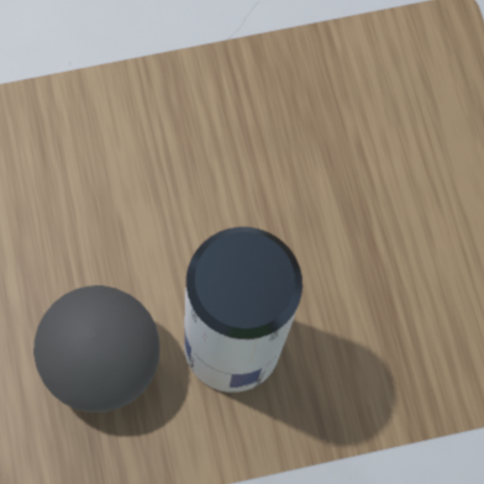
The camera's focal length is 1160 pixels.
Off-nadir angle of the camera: 18 degrees
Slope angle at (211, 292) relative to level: 0 degrees
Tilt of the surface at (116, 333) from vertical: 68 degrees
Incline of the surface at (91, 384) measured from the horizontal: 47 degrees
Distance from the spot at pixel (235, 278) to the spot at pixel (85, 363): 10 centimeters
